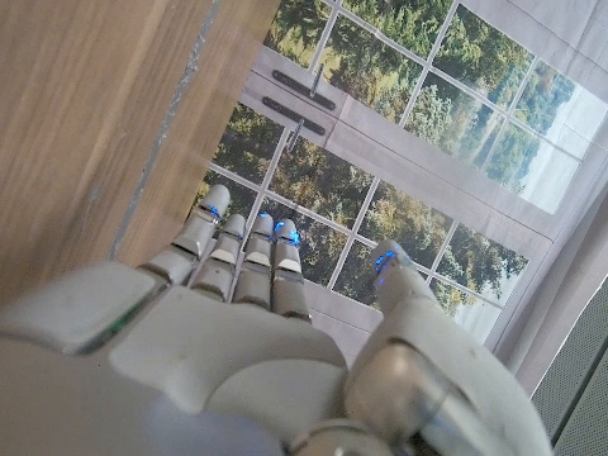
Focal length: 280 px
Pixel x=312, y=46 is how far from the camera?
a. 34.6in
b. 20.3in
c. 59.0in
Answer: b
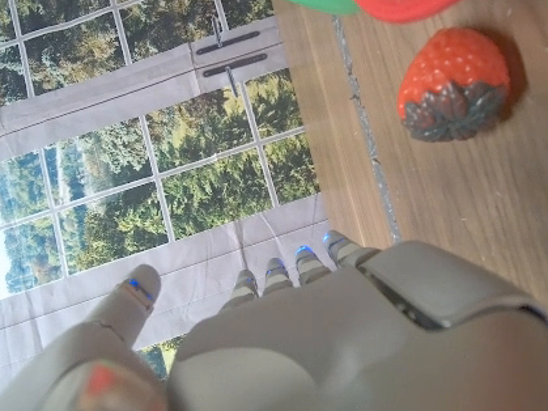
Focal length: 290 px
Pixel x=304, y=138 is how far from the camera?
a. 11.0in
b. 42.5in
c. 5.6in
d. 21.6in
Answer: d
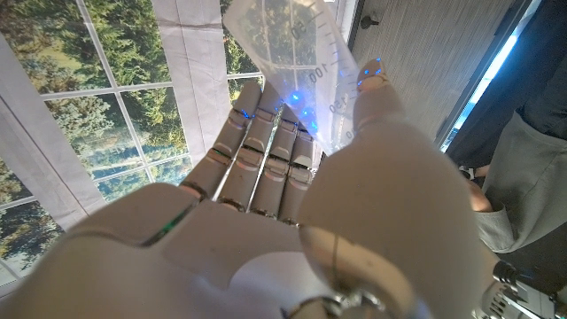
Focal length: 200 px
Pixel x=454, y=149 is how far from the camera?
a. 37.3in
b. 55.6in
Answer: b
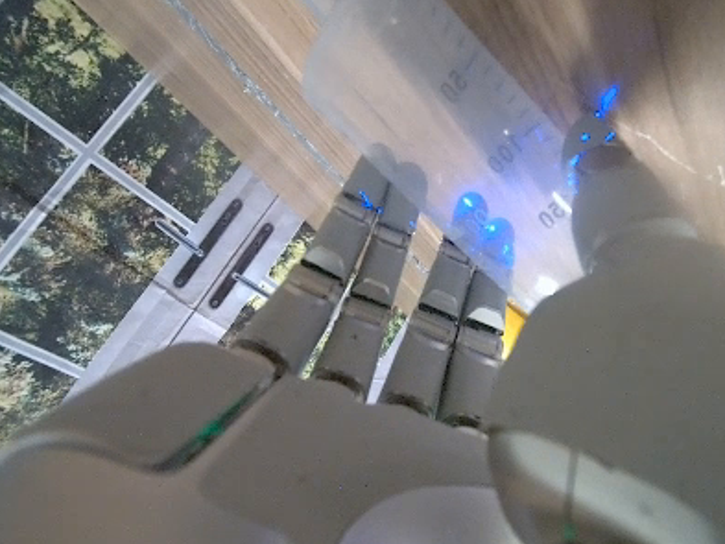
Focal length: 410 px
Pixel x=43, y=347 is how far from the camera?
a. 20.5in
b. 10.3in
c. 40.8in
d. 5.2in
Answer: a
